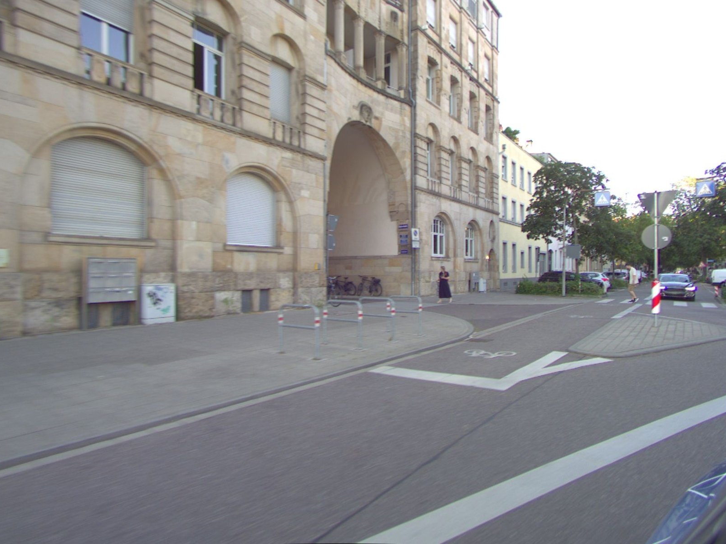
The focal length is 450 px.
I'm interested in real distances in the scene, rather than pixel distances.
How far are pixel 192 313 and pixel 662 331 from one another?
11315mm

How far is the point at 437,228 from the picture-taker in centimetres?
2610

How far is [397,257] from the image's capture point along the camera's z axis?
77.4 ft

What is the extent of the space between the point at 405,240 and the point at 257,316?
11.9 metres

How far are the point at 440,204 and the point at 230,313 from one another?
15321 mm

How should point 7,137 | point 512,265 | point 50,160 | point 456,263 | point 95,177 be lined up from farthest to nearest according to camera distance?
point 512,265 → point 456,263 → point 95,177 → point 50,160 → point 7,137

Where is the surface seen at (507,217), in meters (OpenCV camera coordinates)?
(11.07, -4.06, 35.26)

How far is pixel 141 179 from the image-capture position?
11482 mm

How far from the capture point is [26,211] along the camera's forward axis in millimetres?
9140

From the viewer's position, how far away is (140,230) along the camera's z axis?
11477 mm

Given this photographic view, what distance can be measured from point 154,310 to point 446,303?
39.2ft

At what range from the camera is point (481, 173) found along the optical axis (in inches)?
1201

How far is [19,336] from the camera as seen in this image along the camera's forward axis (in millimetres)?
8776

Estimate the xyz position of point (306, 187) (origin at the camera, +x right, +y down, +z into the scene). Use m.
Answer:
(-2.03, -2.95, 16.15)

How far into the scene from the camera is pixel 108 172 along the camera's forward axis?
10811 millimetres

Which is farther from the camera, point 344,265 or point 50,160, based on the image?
point 344,265

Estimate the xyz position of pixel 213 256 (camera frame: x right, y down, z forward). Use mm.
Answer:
(-4376, -446, 13050)

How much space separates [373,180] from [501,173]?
14.6m

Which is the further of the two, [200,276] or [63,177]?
[200,276]

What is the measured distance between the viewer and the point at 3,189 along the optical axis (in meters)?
8.62

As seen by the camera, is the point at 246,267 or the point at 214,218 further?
the point at 246,267

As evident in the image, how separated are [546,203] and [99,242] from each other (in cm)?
2778

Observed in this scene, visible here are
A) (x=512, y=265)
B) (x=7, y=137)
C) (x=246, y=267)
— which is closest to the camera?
(x=7, y=137)
